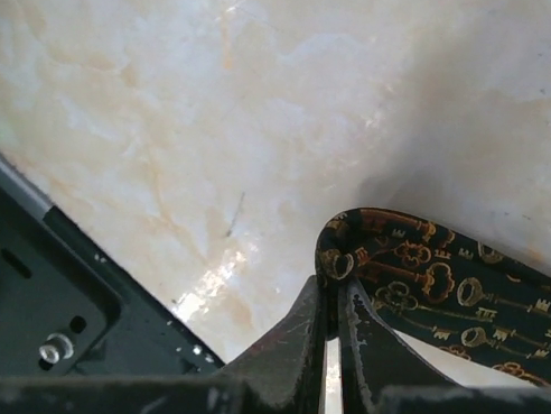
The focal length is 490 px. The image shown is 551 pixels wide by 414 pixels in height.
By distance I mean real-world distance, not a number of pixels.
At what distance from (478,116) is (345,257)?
0.186 ft

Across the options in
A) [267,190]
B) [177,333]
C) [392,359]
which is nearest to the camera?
[392,359]

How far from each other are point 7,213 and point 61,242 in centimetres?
2.3

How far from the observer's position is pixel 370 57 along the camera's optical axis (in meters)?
0.137

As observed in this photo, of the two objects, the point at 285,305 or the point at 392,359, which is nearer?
the point at 392,359

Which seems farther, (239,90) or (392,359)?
(239,90)

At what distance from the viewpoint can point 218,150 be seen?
16.9 cm

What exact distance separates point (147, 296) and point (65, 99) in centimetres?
8.2

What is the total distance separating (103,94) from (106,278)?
77mm

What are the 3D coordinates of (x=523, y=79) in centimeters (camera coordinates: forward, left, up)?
(12.3, -6.7, 3.5)

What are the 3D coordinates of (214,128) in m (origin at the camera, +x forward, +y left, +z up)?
(0.167, 0.020, 0.026)

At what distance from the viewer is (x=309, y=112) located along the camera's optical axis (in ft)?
0.496

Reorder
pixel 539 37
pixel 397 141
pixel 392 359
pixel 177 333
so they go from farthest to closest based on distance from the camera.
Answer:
pixel 177 333
pixel 397 141
pixel 539 37
pixel 392 359

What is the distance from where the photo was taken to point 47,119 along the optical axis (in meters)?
0.193

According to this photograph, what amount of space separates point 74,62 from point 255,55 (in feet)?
0.223

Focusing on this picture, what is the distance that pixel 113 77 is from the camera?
0.174 m

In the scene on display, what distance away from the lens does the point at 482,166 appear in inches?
5.35

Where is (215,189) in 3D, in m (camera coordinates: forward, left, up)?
(0.176, 0.020, 0.006)

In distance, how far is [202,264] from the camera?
192mm

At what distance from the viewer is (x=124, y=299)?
8.39 inches

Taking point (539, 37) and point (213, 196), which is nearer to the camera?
point (539, 37)

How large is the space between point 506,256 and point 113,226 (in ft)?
0.483

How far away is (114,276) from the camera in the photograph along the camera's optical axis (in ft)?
0.692
